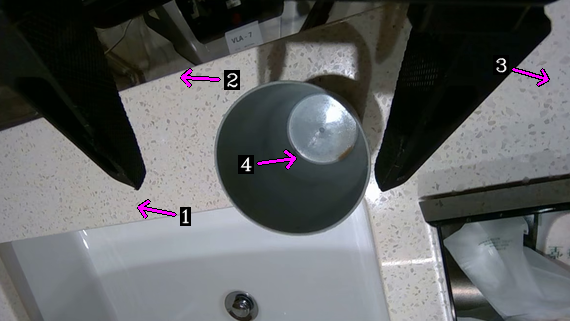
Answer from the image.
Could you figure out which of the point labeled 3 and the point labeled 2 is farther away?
The point labeled 2

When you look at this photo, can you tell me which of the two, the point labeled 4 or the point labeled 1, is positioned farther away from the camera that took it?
The point labeled 1

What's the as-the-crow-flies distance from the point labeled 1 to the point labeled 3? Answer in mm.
360 mm

